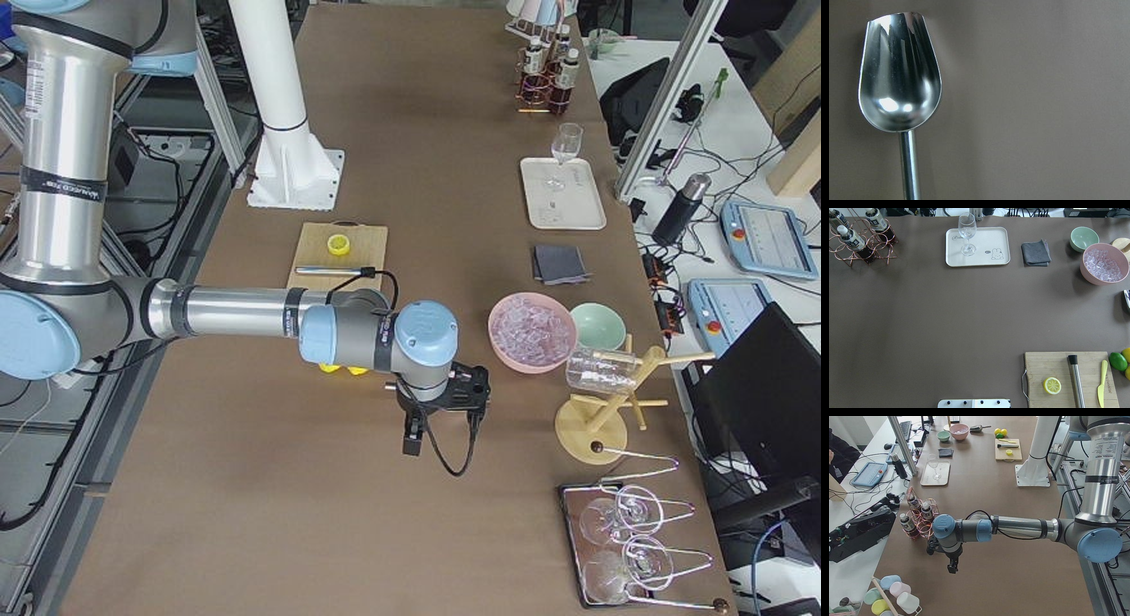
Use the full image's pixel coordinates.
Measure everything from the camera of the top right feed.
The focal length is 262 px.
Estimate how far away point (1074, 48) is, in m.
0.343
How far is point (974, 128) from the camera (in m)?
0.345
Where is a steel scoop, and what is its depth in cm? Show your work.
Position in the image: (899, 75)
Opposite edges: (859, 106), (937, 106)
Span in pixels = 937 − 859 = 78 px
Real span ≈ 8.7 cm
Depth = focal length × real span / span in pixels = 262 × 8.7 / 78 = 29.2 cm
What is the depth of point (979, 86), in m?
0.344
